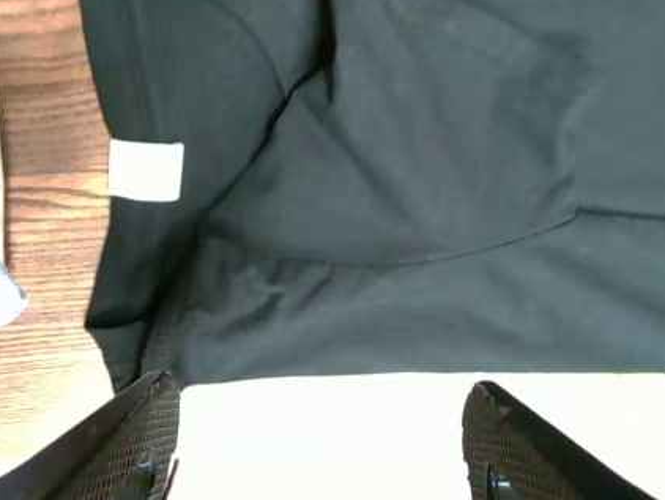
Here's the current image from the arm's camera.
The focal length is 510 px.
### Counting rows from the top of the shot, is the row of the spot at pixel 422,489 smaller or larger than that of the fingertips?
larger

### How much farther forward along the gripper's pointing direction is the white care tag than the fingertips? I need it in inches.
6.2

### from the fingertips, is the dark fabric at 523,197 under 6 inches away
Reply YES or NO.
NO

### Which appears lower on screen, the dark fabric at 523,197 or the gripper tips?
the gripper tips

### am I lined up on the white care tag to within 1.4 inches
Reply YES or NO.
NO

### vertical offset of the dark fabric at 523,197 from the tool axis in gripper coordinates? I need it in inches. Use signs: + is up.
-1.6

